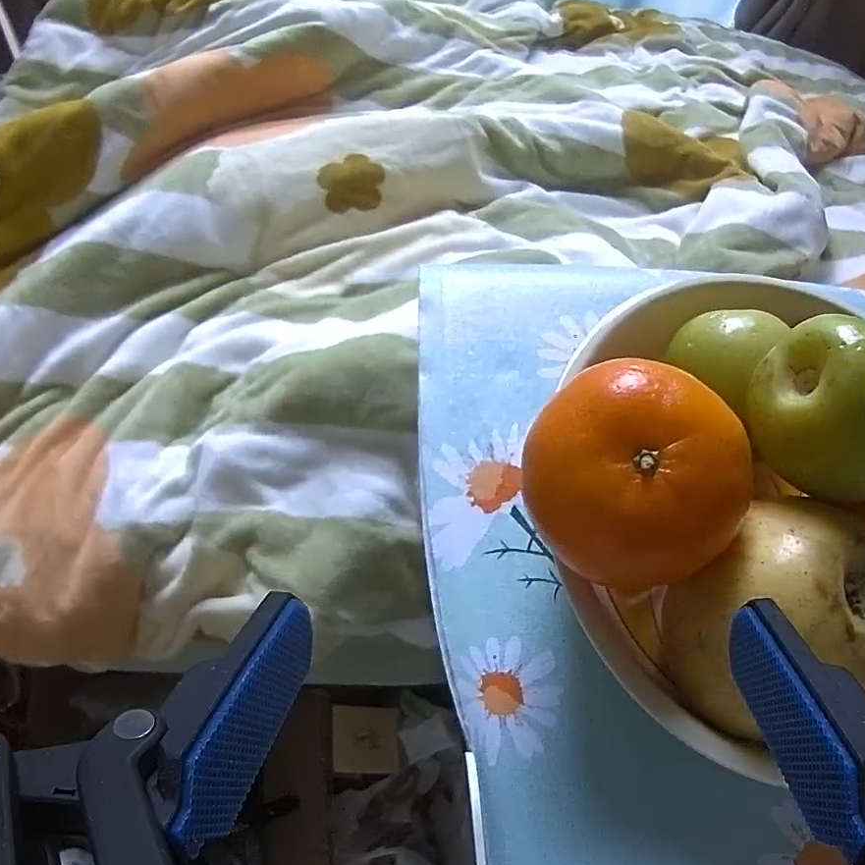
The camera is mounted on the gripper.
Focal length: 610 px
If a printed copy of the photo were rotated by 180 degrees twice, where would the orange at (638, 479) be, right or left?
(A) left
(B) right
B

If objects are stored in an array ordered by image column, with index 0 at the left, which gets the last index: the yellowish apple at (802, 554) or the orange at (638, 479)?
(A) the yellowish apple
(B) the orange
A

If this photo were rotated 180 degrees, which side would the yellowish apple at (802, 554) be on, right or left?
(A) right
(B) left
B

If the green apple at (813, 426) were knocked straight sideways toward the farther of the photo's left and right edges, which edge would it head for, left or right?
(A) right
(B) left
B

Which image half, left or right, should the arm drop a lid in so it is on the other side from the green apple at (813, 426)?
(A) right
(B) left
B

